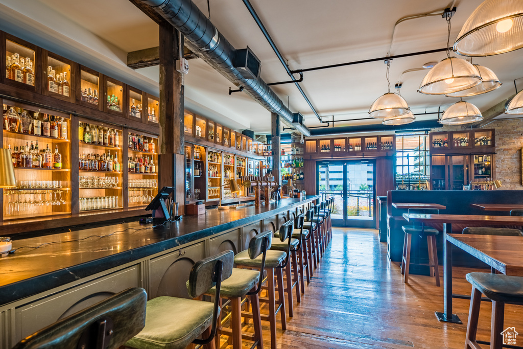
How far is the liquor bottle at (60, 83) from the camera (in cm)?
350.2
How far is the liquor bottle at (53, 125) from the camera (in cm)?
352.9
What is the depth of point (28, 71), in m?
3.142
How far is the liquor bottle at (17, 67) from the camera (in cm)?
304.3
